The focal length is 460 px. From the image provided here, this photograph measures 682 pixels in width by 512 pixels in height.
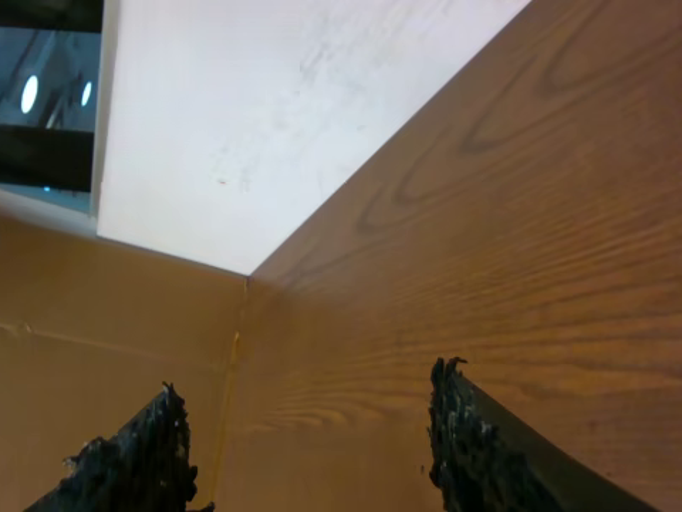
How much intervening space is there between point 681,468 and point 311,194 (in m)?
0.589

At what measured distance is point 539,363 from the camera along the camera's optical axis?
32.5 centimetres

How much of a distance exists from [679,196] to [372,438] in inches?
12.92

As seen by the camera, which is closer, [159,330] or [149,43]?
[149,43]

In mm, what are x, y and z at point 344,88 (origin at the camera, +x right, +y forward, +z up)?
(3, 544, 197)

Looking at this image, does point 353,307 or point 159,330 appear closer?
point 353,307

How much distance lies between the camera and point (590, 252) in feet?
1.030

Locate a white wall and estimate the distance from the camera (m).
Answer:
(272,114), 0.588 m

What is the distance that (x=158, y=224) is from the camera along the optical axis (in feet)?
2.898

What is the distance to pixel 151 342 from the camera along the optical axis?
91.0 centimetres

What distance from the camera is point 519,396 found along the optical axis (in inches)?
13.04

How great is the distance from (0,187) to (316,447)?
2.676 ft

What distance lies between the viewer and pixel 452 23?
460mm

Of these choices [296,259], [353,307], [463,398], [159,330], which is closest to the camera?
[463,398]

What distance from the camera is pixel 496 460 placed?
69 millimetres

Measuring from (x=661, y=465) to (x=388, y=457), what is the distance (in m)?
0.238

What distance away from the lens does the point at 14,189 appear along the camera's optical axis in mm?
876

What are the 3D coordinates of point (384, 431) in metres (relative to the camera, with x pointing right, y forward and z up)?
(0.041, 0.455, -0.171)
